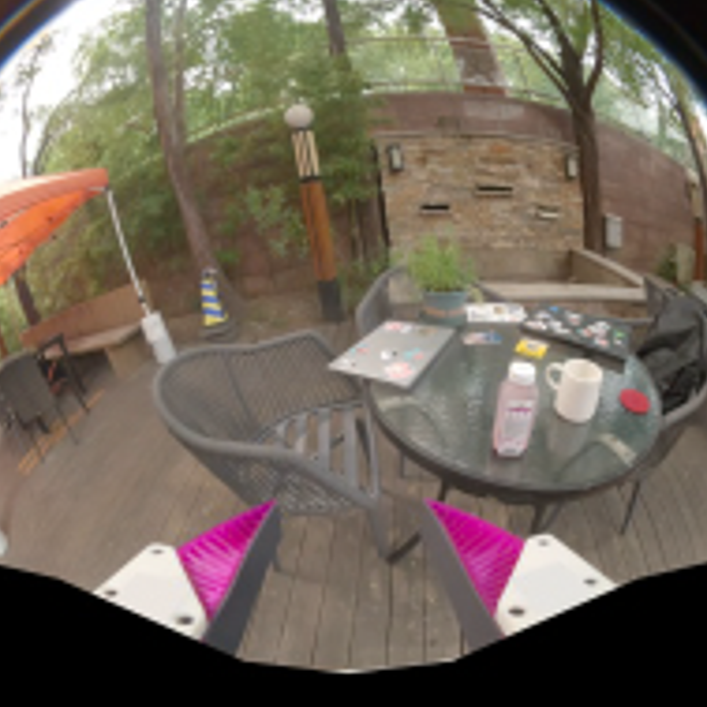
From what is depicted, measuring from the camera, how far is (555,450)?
0.47 meters

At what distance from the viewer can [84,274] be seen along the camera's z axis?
3168mm

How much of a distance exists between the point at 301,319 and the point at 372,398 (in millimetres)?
2732

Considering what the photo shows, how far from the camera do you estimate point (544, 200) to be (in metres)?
3.11

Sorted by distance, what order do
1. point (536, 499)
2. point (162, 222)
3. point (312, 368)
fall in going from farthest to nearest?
point (162, 222), point (312, 368), point (536, 499)

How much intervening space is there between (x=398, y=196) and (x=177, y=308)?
2809mm

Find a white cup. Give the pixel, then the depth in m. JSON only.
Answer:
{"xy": [581, 390], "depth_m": 0.494}

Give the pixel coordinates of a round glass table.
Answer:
[491,439]

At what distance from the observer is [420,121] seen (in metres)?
2.94

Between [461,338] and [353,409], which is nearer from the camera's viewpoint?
[461,338]

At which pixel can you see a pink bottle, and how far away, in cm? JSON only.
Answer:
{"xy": [518, 413], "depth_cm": 44.5}

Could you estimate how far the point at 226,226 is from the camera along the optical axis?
3.02 m

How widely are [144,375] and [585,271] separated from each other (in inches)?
191.07

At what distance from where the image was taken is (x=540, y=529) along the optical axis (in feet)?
3.21

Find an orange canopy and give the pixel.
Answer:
(5, 237)

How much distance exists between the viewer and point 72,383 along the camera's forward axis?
7.863 feet

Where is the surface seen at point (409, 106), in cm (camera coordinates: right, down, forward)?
(63.9, -283.2, 286.0)

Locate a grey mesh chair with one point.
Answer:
(274, 424)

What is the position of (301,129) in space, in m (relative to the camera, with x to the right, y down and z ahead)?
(-0.436, -1.934, 2.276)

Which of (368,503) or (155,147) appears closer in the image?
(368,503)

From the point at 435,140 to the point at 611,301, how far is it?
8.290ft

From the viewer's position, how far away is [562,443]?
1.592 ft
